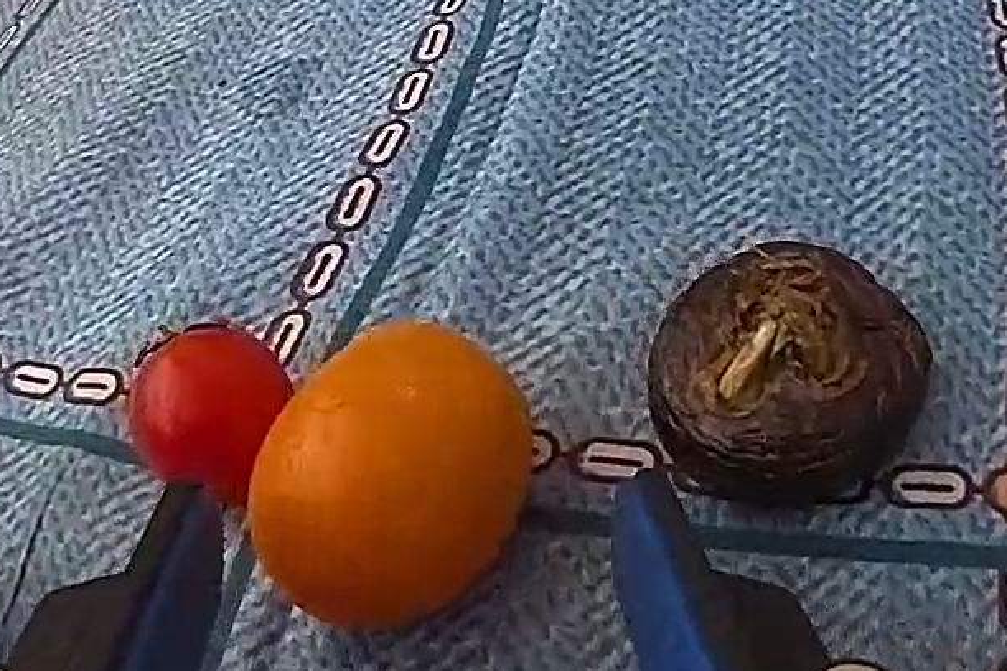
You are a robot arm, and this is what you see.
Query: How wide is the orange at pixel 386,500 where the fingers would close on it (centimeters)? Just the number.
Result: 4.2
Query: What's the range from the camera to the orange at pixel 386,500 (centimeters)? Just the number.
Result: 12.6
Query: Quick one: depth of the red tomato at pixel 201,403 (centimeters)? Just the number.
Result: 15.0
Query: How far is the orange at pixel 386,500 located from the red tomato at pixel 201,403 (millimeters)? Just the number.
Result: 38
